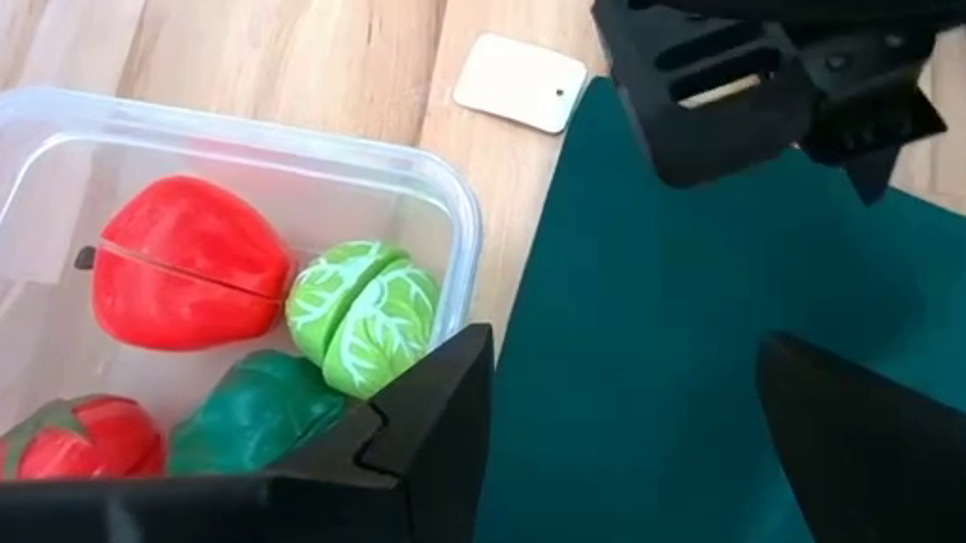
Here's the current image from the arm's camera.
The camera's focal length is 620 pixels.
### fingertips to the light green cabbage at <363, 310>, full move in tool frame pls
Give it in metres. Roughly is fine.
left: 0.07 m; down: 0.03 m; forward: 0.08 m

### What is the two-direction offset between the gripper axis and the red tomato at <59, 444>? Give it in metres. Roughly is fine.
left: 0.16 m; down: 0.06 m

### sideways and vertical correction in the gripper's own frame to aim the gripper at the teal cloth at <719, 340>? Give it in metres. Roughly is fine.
right: 0.05 m; down: 0.05 m

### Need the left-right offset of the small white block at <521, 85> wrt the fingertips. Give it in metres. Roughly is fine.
left: 0.03 m

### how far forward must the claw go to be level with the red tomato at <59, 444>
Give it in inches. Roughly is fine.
2 in

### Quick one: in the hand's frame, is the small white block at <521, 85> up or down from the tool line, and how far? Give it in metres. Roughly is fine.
up: 0.03 m

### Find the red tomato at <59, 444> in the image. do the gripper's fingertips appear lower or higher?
higher

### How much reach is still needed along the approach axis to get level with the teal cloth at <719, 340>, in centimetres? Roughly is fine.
10 cm

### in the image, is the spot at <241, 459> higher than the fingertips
no

